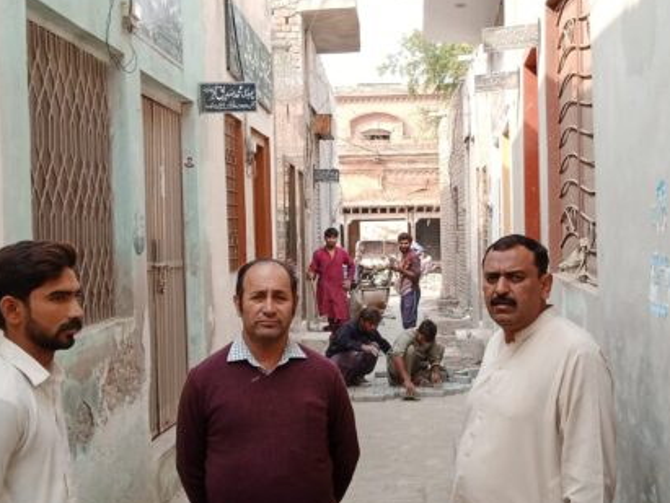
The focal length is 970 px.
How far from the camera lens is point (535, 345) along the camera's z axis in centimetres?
286

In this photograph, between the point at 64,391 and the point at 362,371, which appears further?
the point at 362,371

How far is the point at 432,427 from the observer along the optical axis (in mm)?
8315

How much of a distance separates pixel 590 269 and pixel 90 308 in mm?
2430

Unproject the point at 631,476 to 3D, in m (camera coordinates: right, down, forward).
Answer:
(1.02, 0.78, 3.29)

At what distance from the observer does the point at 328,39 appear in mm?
16123

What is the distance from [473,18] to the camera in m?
12.0

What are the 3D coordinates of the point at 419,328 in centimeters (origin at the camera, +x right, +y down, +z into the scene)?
(88, 79, 995)

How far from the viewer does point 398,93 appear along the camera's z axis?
41.9 m

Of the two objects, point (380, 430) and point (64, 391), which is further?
point (380, 430)

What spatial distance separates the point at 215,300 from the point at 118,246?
6.59 feet

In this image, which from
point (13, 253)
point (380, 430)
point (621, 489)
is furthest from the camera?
point (380, 430)

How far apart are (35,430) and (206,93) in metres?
4.89

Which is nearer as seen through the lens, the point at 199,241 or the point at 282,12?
the point at 199,241

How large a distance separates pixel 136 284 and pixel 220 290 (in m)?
2.10

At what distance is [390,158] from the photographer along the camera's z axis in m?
34.6

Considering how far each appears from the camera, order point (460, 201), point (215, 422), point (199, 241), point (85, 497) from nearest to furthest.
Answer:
point (215, 422), point (85, 497), point (199, 241), point (460, 201)

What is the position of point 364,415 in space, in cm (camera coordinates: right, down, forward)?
(27, 152, 894)

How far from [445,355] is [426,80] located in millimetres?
27279

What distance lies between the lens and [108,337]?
4.72 meters

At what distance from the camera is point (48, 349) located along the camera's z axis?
90.7 inches

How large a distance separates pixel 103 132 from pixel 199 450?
2.56m

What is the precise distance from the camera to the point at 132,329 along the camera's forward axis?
5.13 meters
